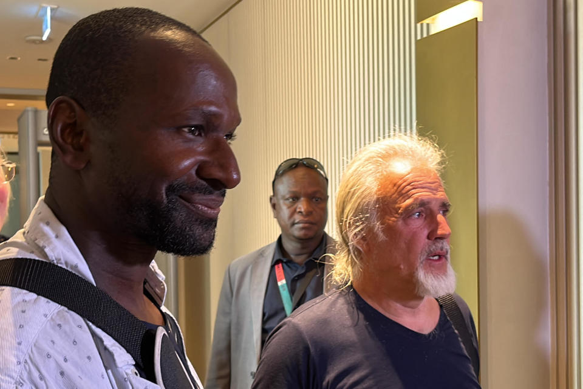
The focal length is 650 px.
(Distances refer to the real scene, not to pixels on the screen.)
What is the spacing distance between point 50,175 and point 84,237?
0.13 metres

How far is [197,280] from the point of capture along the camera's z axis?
6.63m

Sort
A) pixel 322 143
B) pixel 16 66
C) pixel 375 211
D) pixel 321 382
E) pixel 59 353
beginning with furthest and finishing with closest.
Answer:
pixel 16 66
pixel 322 143
pixel 375 211
pixel 321 382
pixel 59 353

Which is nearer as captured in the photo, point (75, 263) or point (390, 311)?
point (75, 263)

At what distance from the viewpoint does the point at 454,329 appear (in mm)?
1996

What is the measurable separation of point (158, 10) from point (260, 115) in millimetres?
1675

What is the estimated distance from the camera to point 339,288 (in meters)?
2.09

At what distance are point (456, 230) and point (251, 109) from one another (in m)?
3.09

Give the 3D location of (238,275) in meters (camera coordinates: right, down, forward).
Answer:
(-0.28, 0.43, 3.43)

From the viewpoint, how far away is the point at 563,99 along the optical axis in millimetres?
2656

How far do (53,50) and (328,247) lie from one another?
18.6 feet

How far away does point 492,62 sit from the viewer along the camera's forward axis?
2.69 m

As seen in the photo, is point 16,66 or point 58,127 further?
point 16,66

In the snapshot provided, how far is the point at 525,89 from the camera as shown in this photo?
2.72 metres

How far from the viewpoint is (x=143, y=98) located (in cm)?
89

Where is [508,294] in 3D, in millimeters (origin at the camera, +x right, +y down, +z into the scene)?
(906, 417, 2703)

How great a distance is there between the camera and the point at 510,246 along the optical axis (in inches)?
107

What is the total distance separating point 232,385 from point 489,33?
2133mm

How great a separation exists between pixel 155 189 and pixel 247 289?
2496mm

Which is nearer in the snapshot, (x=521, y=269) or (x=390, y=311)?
(x=390, y=311)

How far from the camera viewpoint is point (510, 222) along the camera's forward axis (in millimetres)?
2701

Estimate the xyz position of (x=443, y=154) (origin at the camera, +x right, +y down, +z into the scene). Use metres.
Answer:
(0.65, -0.17, 2.78)

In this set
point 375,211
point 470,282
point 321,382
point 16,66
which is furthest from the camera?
point 16,66
